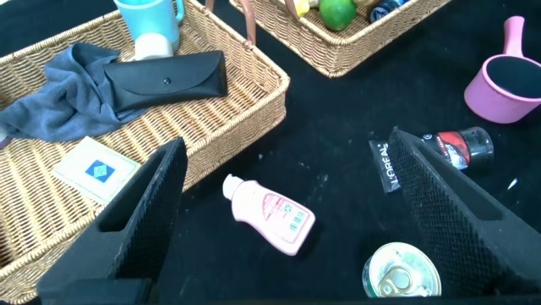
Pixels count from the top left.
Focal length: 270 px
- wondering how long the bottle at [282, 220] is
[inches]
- 4.3 inches
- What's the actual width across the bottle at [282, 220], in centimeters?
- 4.5 centimeters
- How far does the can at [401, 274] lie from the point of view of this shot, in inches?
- 10.3 inches
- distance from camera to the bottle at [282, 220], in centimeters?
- 29.6 centimeters
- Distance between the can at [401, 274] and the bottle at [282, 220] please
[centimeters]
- 12.6 centimeters
